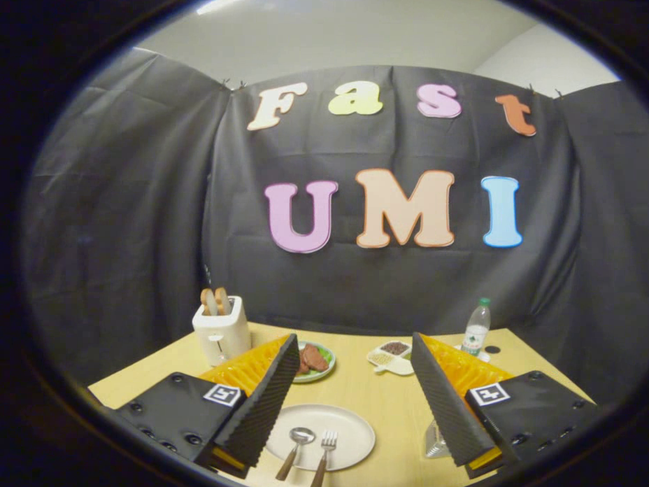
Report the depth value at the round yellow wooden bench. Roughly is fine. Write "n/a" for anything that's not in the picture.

n/a

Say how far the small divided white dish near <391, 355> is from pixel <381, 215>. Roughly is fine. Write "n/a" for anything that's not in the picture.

0.56 m

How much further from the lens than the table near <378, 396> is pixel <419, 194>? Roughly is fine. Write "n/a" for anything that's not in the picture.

0.39 m

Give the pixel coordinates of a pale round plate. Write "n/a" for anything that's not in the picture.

<346, 420>

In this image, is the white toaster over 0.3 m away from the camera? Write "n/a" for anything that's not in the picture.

yes

